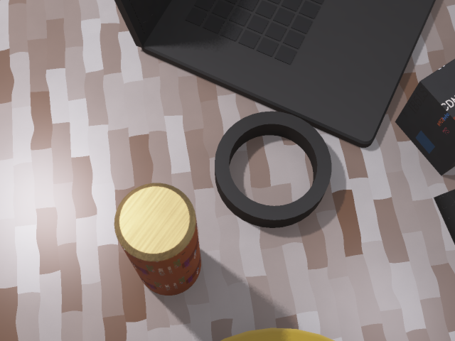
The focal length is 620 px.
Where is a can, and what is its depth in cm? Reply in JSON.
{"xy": [160, 237], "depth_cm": 39.1}
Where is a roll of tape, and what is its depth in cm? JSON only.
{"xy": [282, 129], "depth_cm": 55.1}
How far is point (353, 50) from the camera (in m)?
0.59
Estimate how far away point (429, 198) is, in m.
0.55
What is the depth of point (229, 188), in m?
0.52
